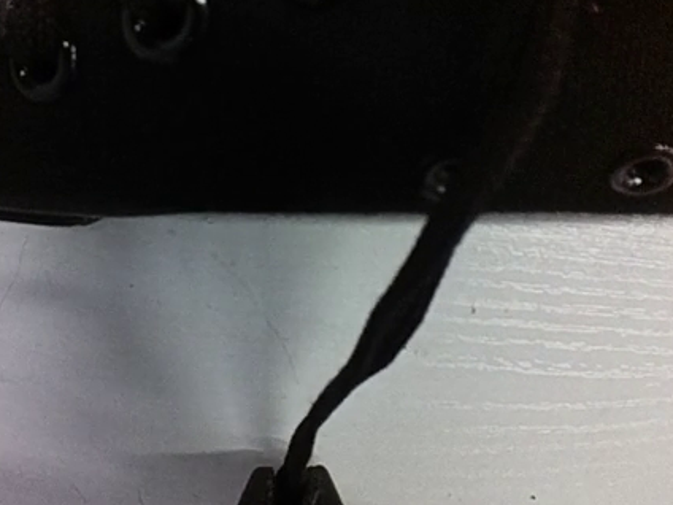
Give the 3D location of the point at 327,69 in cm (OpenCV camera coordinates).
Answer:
(-0.1, -1.7, 4.9)

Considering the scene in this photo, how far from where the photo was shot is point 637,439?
97 millimetres

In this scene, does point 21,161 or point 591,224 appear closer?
point 21,161

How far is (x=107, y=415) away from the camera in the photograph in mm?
101

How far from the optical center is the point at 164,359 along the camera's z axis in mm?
99

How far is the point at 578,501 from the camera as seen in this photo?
9.9cm

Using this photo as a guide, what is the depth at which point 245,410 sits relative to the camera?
0.325 ft

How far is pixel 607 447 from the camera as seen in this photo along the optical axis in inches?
3.82

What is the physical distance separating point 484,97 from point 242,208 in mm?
30

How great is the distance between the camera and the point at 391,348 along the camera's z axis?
0.097m

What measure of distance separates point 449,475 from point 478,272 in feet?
0.132

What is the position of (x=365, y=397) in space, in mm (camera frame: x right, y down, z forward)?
(6, 27, 98)

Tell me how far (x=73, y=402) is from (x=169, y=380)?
2.3 centimetres

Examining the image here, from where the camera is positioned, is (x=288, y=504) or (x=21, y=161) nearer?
(x=21, y=161)

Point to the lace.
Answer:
[397,299]

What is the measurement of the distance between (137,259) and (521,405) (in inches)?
3.06

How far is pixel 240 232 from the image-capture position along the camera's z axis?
9.5 centimetres
